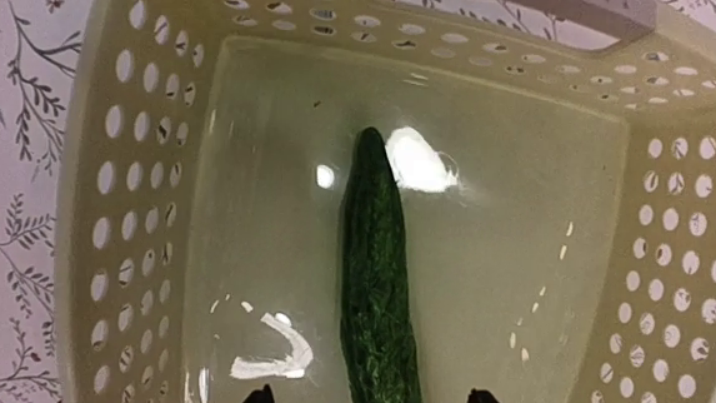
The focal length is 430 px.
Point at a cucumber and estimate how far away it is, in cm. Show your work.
Pixel: (377, 341)
Opposite edges: (341, 322), (409, 313)
Span in the image = √((409 − 341)² + (322 − 313)²) = 69 px
Real span ≈ 2.6 cm
Depth = focal length × real span / span in the image = 430 × 2.6 / 69 = 16.2 cm
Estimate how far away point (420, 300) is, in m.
0.175
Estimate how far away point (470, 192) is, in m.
0.173
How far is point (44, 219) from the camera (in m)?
0.161
